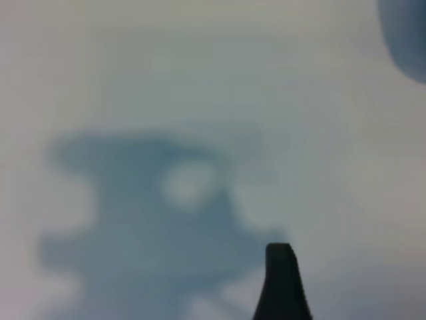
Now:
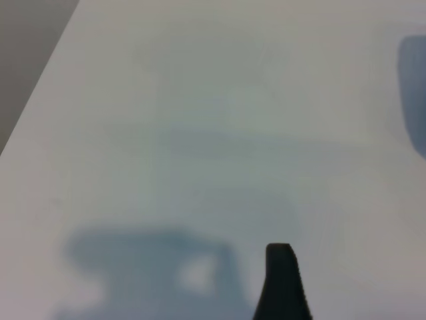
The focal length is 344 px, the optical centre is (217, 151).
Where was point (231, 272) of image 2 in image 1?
[212, 227]
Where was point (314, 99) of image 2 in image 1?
[290, 23]
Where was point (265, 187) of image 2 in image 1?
[242, 133]
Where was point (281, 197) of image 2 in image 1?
[259, 141]
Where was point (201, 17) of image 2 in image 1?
out of view
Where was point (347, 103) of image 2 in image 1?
[326, 25]
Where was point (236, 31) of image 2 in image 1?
out of view
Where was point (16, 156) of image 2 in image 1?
out of view
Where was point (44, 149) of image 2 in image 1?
out of view
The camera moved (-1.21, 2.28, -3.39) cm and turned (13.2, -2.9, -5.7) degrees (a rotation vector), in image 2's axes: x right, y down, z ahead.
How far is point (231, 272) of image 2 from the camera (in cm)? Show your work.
Same point in image 1: (212, 227)
Lens distortion: small
Without the rotation = (212, 227) rotated by (-13.2, 2.9, 5.7) degrees = (217, 316)
Parallax in y = 316 - 272 = 44 px
Pixels from centre = 316 - 151 = 165 px
Depth = (focal length * move down - pixels from centre * move ahead) / parallax = (344 * 2.28 - 165 * (-3.39)) / 44 = (784.32 - (-559.35)) / 44 = 1343.67 / 44 = 30.5 cm
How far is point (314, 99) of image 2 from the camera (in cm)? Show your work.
Same point in image 1: (290, 23)
Lens distortion: small
Without the rotation = (290, 23) rotated by (-13.2, 2.9, 5.7) degrees = (312, 115)
Parallax in y = 115 - 99 = 16 px
Pixels from centre = 115 - 151 = -36 px
Depth = (focal length * move down - pixels from centre * move ahead) / parallax = (344 * 2.28 - (-36) * (-3.39)) / 16 = (784.32 - 122.04) / 16 = 662.28 / 16 = 41.4 cm
